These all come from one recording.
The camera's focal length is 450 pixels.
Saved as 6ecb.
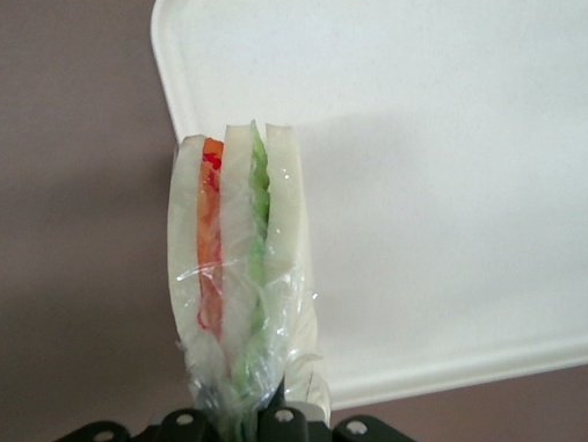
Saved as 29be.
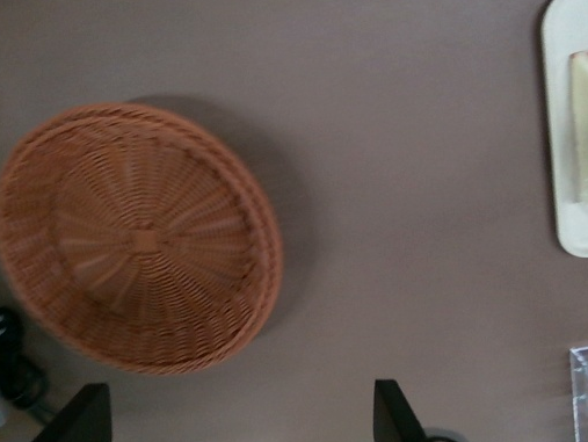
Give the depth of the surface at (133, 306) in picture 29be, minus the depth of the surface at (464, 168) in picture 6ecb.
25.9 cm
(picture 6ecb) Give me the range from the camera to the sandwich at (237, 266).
roughly 13.4 cm
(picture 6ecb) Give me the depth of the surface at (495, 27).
roughly 23.9 cm
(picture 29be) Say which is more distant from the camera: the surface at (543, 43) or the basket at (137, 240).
the basket at (137, 240)
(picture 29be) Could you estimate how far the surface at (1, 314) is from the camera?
roughly 53.8 cm
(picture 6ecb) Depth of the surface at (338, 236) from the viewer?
roughly 26.9 cm
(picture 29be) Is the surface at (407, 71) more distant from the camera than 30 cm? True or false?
true
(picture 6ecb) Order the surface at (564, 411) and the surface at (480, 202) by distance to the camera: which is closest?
the surface at (480, 202)
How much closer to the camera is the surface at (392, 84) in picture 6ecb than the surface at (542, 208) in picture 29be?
21.0 cm
